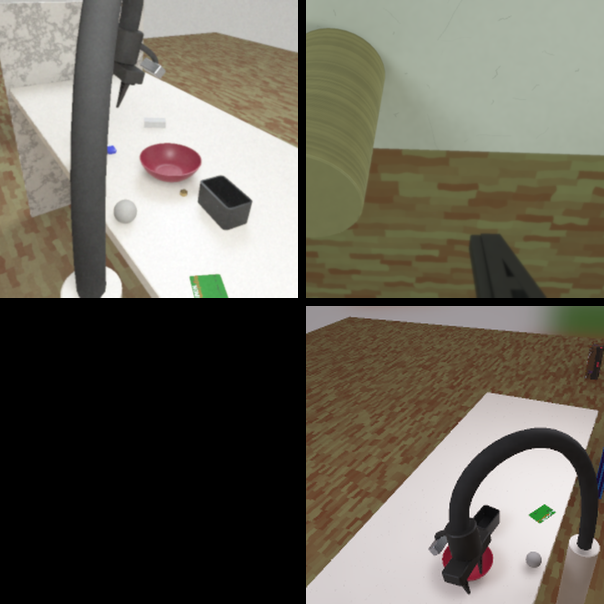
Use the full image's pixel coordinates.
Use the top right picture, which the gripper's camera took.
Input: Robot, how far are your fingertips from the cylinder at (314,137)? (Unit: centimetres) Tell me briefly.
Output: The cylinder at (314,137) is located 9.0 cm from the end effector's fingertips.
